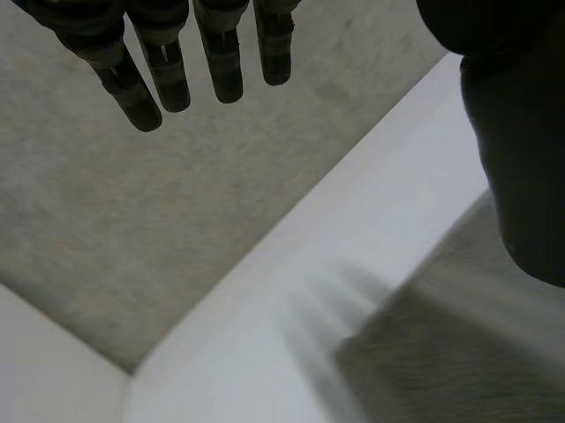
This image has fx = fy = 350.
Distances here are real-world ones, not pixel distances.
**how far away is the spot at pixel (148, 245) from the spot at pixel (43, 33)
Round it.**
0.34 metres

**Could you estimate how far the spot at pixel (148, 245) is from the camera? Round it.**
0.57 metres

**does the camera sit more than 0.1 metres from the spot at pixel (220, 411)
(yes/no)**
yes

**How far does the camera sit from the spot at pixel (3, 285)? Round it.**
0.52 metres

